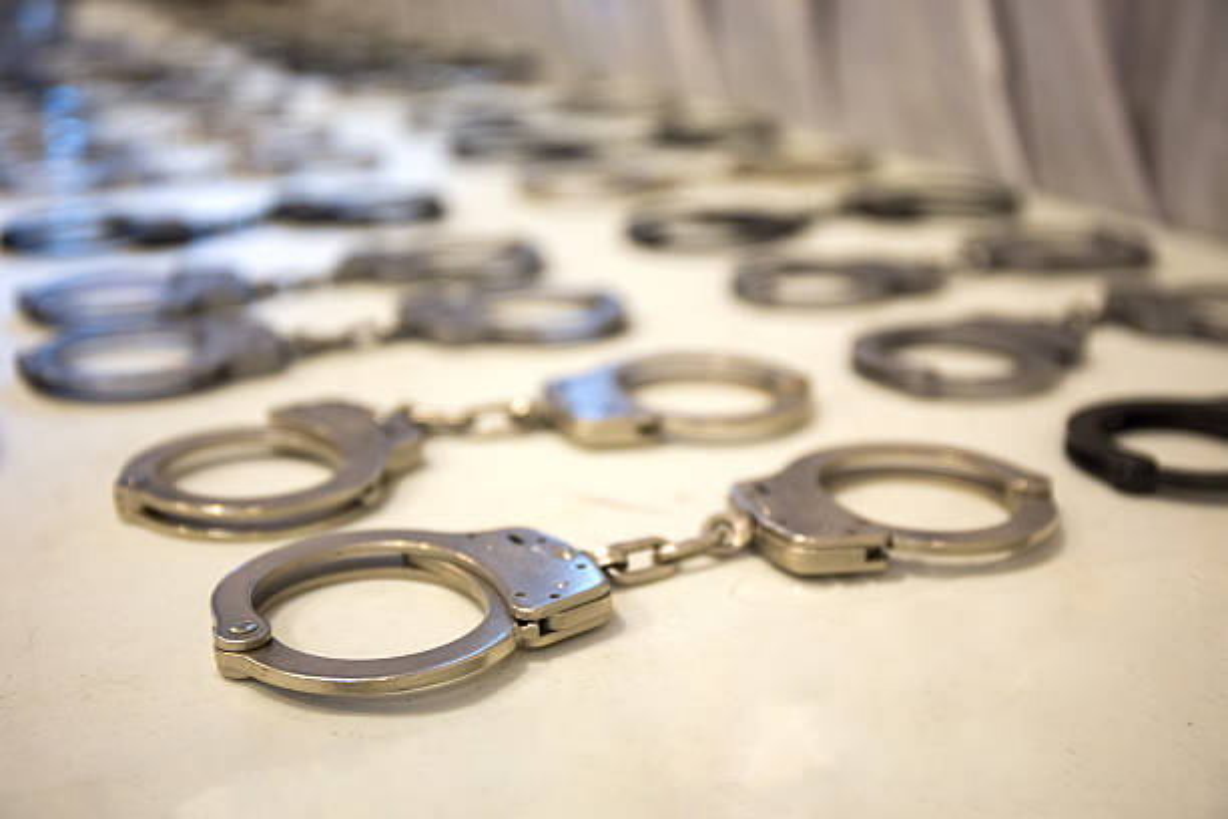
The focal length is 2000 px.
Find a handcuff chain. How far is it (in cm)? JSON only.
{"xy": [677, 551], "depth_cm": 55.6}
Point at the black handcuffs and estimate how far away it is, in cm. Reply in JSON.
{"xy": [799, 217], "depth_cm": 98.5}
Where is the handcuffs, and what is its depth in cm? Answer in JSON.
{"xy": [580, 583], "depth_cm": 52.2}
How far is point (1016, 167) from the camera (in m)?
1.09
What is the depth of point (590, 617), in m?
0.52
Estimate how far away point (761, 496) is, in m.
0.57
